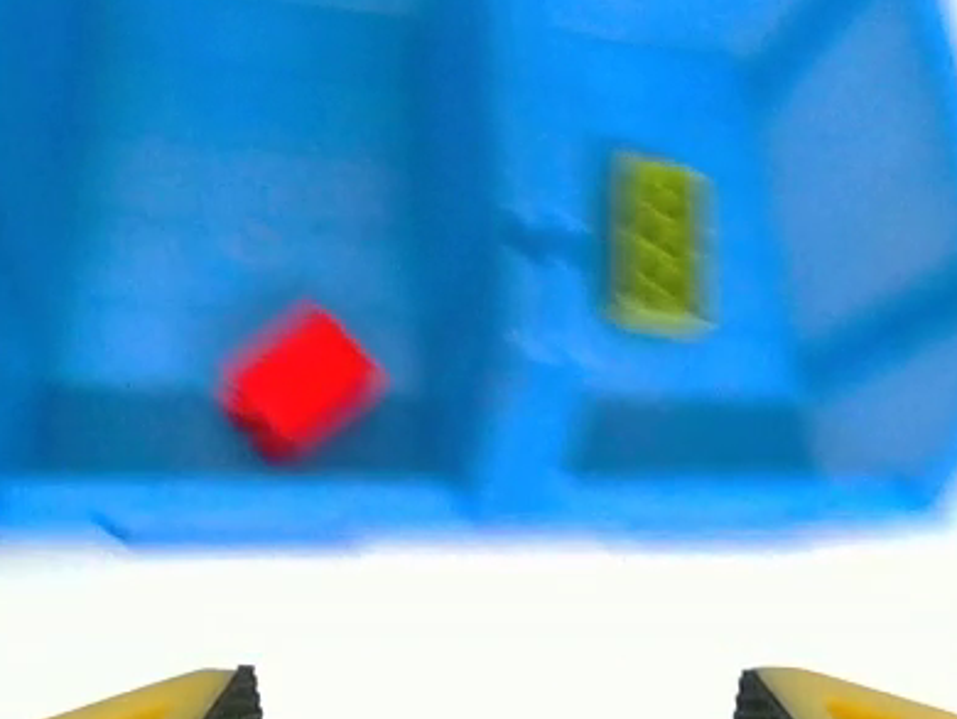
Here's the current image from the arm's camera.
[request] If the blue tray at (202,50) gets towed away from the middle of the image, which side goes last, right or left?
[reply] Right.
[request] Suppose someone pokes the blue tray at (202,50) so it slides right in the picture; does it go toward the centre or away from the centre of the frame?
[reply] Toward the centre.
[request] If someone said the camera shows the red neighbour on the gripper's left, would you agree or disagree?
[reply] Agree.
